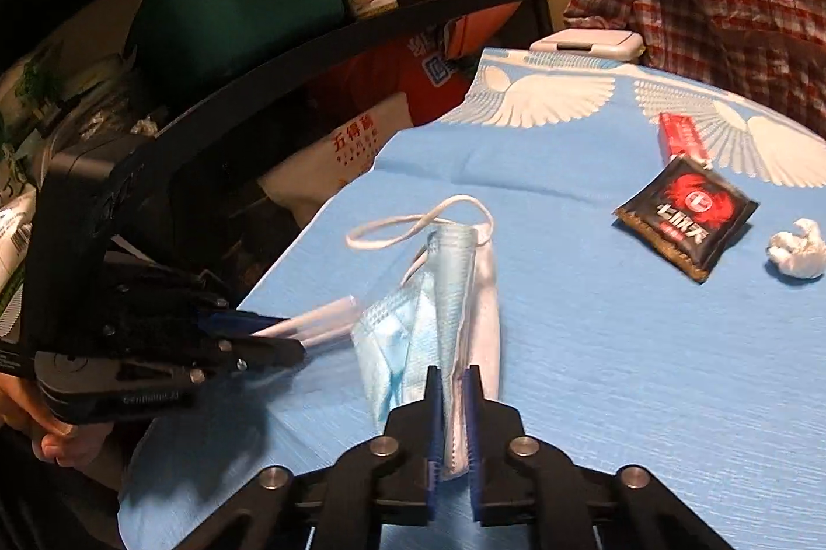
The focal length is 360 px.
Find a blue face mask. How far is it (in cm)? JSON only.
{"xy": [421, 325], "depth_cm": 13.2}
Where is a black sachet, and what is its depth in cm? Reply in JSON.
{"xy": [690, 212], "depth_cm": 18.8}
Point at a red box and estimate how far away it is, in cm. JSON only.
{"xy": [678, 128], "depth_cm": 24.8}
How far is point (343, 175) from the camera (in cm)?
43.0
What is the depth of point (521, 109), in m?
0.359
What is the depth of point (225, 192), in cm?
37.2
